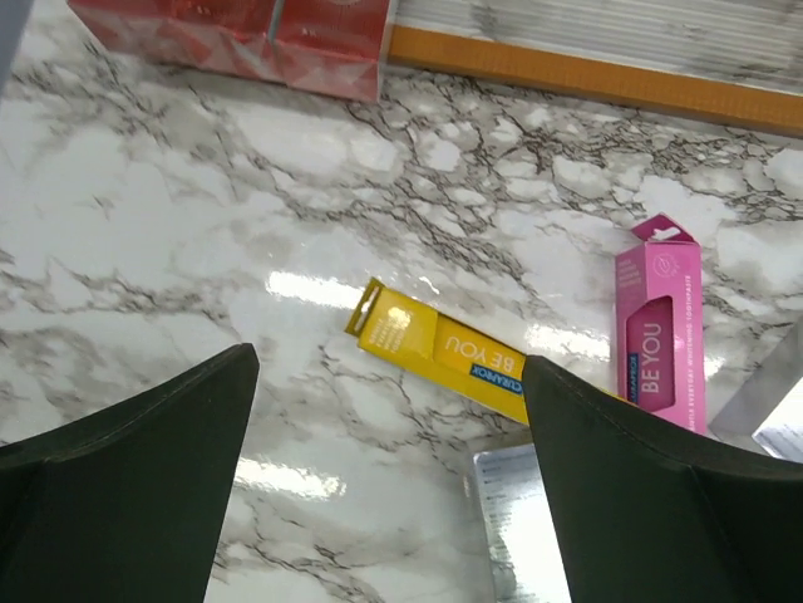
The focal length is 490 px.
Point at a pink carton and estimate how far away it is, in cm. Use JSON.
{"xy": [659, 282], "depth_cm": 27.4}
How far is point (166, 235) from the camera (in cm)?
31.2
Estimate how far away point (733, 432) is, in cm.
28.0
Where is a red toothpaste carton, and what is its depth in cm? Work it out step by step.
Position in the image: (330, 40)
Endpoints: (274, 35), (385, 51)
Size in pixels = sqrt((385 - 274)**2 + (51 - 35)**2) = 112 px
True size ~ 5.9 cm
Depth = focal length * true size / size in pixels = 490 * 5.9 / 112 = 25.8 cm
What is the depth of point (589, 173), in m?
0.319
